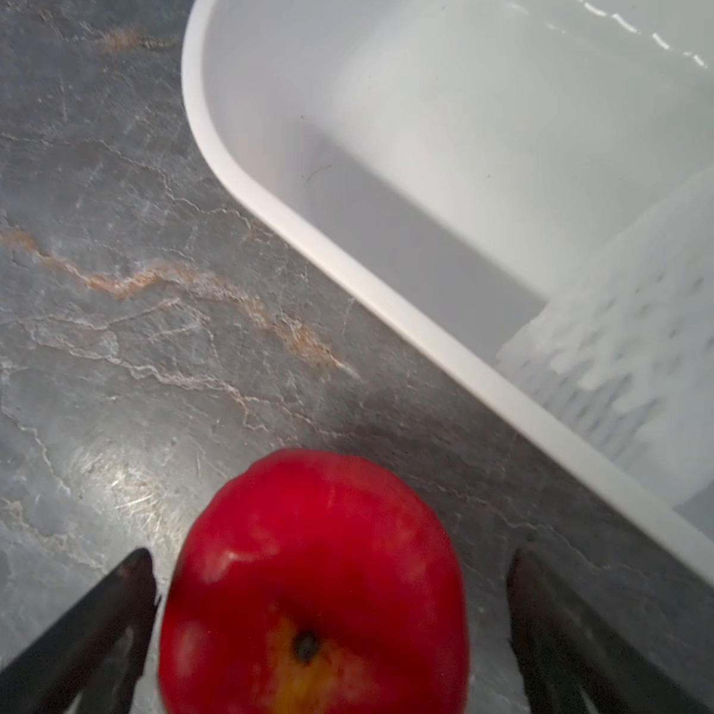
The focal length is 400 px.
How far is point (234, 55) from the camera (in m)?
0.112
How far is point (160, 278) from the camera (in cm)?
16.5
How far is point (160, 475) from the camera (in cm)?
15.3
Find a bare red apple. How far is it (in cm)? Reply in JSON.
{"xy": [309, 587], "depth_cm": 7.9}
